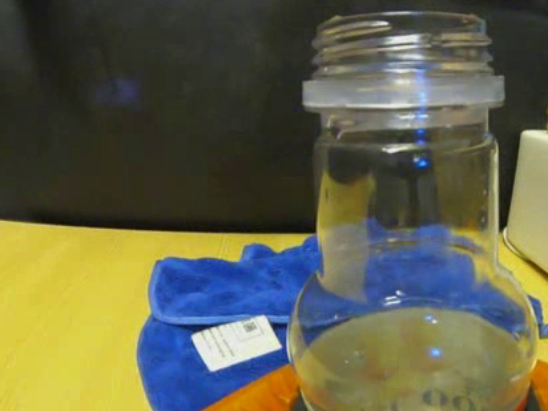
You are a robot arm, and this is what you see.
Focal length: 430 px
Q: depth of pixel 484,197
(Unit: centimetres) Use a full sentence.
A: Pixel 484,197 has a depth from the camera of 7.7 cm.
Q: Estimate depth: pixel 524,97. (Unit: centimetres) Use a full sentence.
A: The depth of pixel 524,97 is 42.1 cm.
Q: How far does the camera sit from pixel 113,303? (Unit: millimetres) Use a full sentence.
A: Pixel 113,303 sits 329 mm from the camera.
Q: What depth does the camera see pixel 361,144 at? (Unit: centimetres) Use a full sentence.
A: Along the camera's viewing axis, pixel 361,144 is 7.7 cm out.
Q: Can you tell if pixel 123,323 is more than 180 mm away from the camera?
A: yes
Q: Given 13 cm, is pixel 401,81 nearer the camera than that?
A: yes
